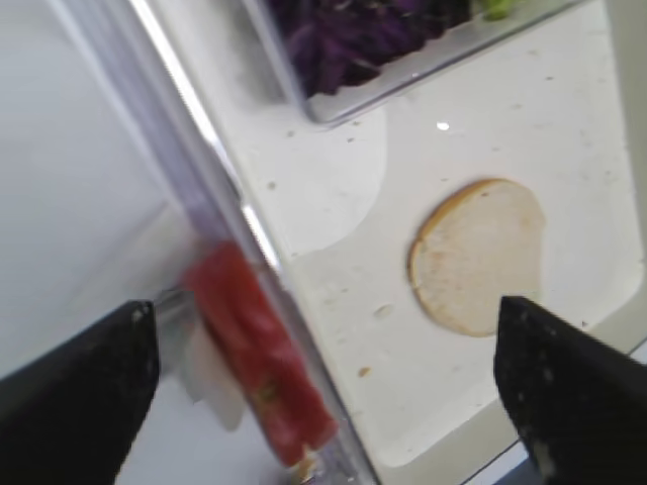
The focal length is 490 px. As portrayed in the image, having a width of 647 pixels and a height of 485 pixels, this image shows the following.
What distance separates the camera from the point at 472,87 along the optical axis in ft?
0.83

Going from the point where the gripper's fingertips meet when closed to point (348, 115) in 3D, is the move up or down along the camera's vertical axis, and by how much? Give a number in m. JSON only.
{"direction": "up", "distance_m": 0.065}

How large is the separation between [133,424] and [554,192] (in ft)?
0.88

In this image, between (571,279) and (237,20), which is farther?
(571,279)

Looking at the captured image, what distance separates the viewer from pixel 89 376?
3.25 inches

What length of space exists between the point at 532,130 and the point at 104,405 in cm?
25.9

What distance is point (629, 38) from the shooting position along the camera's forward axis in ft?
0.93

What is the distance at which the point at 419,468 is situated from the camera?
0.29 metres

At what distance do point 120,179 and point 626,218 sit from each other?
30.8cm

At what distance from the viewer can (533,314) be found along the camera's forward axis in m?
0.10

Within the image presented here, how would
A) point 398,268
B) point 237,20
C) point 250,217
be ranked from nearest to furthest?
point 237,20, point 250,217, point 398,268

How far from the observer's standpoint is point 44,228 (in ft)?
0.61

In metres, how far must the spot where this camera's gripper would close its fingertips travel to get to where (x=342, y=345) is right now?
0.14

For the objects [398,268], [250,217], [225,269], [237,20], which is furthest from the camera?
[398,268]

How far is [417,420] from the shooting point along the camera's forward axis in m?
0.29

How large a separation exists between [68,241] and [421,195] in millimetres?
162

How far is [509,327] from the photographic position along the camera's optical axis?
0.337 feet

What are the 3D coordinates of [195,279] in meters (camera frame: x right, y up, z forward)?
(-0.044, -0.021, 0.169)

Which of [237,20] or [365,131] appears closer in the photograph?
[237,20]

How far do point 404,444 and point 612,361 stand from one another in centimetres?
23.4

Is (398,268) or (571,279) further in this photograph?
(571,279)

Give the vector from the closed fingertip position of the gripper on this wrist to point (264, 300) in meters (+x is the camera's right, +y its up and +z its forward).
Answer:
(-0.022, 0.000, 0.048)

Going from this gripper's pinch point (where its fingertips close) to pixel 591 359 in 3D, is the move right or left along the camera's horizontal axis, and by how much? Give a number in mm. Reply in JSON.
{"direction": "right", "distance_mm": 44}

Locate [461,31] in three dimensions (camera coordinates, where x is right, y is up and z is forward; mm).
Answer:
(65, 90, 239)

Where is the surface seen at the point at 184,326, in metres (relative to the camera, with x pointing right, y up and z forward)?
(-0.050, -0.039, 0.178)

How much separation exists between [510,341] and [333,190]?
14.2 centimetres

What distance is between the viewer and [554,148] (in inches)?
11.27
